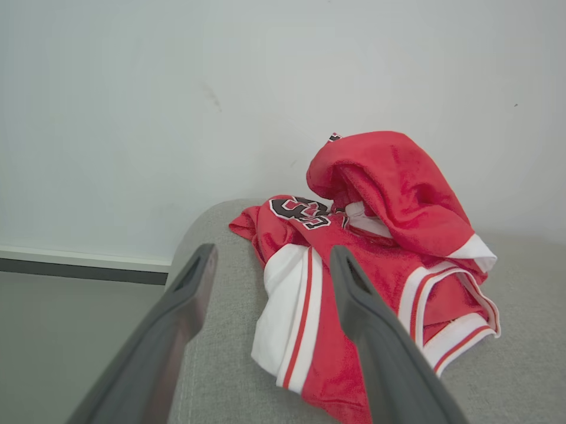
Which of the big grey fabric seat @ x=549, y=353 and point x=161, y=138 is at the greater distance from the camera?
point x=161, y=138
